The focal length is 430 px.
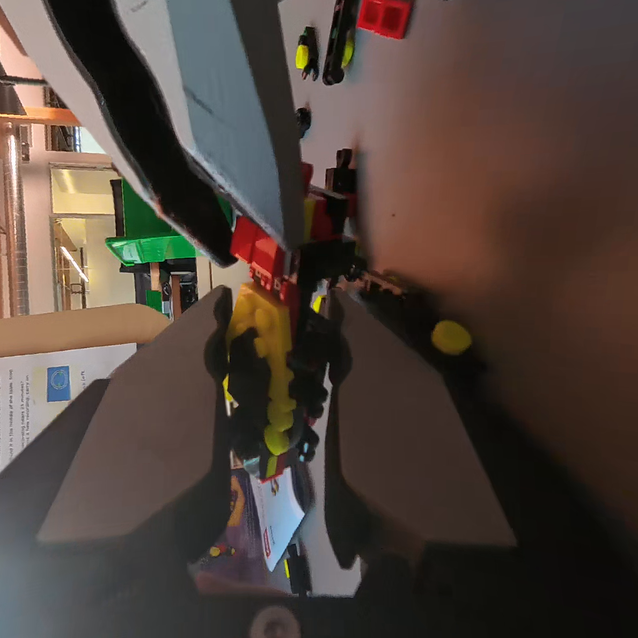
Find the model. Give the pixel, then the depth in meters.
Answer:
[266,352], 0.103 meters

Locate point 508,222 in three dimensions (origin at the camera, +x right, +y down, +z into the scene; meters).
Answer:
(0.036, -0.018, 0.089)

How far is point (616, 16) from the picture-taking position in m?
0.069

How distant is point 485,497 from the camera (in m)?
0.071

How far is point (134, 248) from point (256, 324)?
333 millimetres

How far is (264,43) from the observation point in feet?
0.229

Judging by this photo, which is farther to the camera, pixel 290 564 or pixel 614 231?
pixel 290 564

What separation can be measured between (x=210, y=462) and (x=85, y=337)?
0.360 meters

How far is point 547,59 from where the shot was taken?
0.080 meters

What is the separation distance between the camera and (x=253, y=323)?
0.352 feet

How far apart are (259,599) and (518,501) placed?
4.4 centimetres

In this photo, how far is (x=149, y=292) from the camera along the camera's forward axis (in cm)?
208.4

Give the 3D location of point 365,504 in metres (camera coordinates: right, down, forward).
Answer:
(0.007, 0.029, 0.068)

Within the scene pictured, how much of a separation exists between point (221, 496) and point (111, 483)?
1.9cm

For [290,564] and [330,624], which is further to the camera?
[290,564]

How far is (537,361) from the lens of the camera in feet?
0.274

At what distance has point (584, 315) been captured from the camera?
7.5 centimetres
